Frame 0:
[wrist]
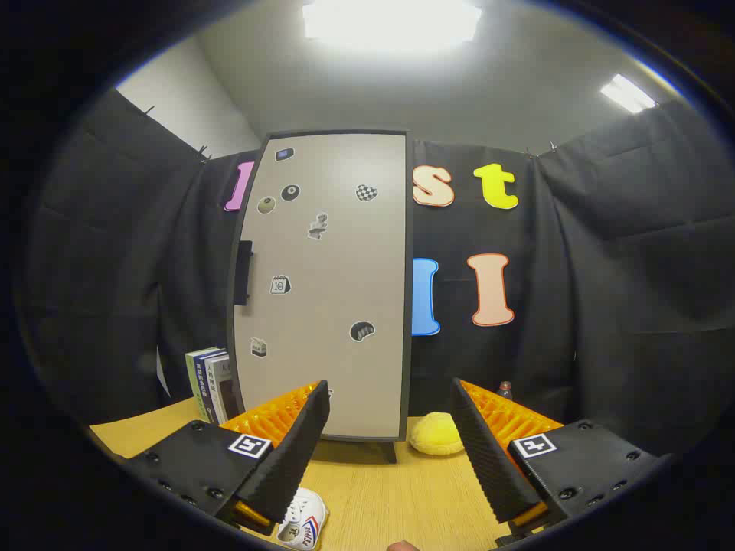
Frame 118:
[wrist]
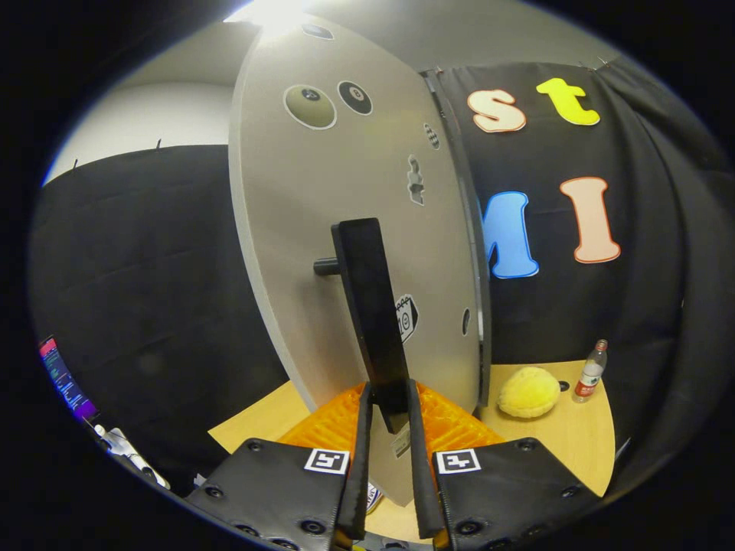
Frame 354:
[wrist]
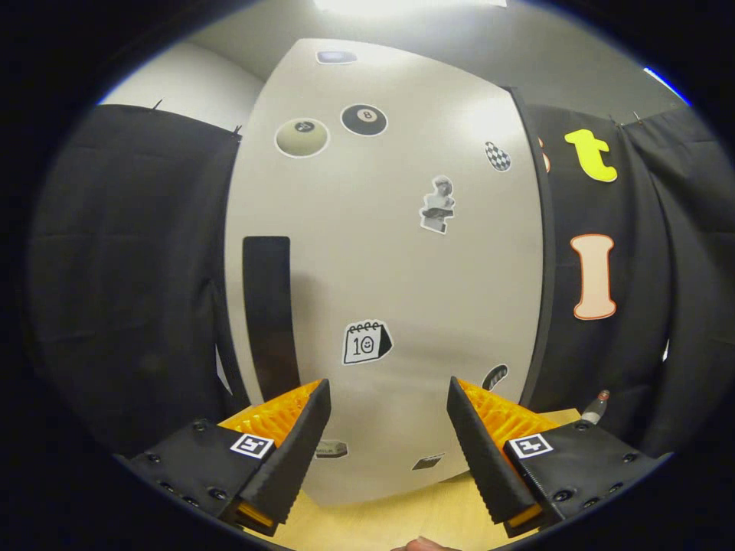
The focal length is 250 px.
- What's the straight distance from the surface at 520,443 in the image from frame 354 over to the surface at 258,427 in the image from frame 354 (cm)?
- 11.4 centimetres
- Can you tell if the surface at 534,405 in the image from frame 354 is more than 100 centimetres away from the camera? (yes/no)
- no
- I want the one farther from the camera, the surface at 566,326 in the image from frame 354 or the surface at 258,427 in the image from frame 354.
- the surface at 566,326 in the image from frame 354
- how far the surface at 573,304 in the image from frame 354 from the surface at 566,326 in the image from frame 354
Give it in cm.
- 8.0 centimetres
